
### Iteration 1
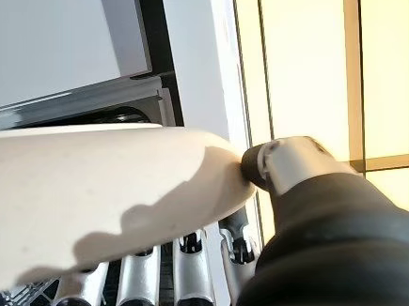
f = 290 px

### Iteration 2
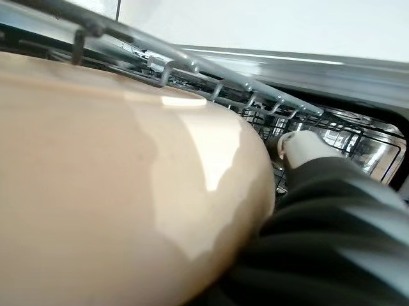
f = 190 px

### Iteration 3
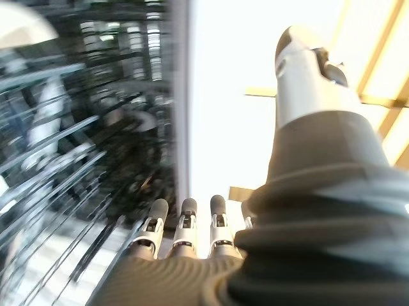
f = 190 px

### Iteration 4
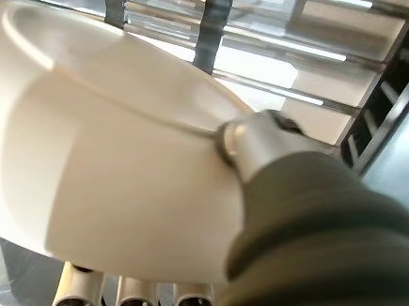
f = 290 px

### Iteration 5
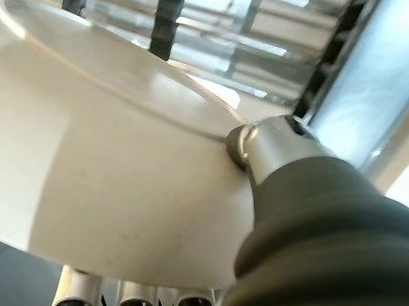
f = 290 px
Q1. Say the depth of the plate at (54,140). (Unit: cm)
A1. 7.2 cm

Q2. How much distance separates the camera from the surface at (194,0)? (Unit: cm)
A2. 24.4 cm

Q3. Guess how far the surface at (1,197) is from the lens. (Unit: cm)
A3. 6.7 cm

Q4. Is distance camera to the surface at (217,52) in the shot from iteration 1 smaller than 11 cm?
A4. No

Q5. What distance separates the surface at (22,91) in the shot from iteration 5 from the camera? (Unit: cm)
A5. 7.3 cm

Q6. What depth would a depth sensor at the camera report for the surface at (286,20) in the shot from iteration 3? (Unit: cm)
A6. 62.3 cm

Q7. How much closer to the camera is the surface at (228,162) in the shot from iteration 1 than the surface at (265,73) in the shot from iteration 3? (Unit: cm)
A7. 61.0 cm

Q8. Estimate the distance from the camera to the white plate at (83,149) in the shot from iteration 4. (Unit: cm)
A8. 7.7 cm

